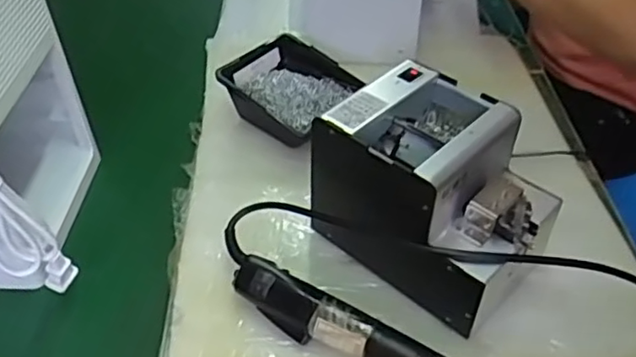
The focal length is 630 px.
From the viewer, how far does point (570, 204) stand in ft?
2.045

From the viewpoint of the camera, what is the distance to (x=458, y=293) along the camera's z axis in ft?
1.617

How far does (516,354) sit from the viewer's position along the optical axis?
51.1 cm

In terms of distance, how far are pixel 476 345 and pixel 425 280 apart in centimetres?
7.0

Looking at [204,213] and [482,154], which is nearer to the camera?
[482,154]

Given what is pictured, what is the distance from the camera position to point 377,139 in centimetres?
55.3

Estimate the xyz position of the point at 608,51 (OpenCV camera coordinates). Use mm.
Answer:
(326, -142, 702)

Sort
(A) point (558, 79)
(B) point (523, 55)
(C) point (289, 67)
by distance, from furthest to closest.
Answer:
(A) point (558, 79) > (B) point (523, 55) > (C) point (289, 67)

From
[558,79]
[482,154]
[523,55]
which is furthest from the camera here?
[558,79]

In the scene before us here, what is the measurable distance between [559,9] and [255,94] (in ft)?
1.176

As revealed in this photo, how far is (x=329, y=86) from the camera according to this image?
71.4 centimetres

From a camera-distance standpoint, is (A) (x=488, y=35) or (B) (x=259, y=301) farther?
(A) (x=488, y=35)

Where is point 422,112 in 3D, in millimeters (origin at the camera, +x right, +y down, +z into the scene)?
(96, -61, 575)

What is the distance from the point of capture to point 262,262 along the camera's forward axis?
1.768ft

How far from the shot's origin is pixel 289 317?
0.517m

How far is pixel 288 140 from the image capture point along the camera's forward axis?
0.684 meters

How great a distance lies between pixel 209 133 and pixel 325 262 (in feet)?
0.764

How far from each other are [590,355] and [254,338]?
275mm

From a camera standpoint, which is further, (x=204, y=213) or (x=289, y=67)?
(x=289, y=67)

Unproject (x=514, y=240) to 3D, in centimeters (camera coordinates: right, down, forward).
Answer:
(15.8, 5.0, 50.3)

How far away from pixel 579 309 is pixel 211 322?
318 mm

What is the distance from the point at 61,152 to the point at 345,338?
417 mm

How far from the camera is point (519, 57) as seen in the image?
2.752 feet
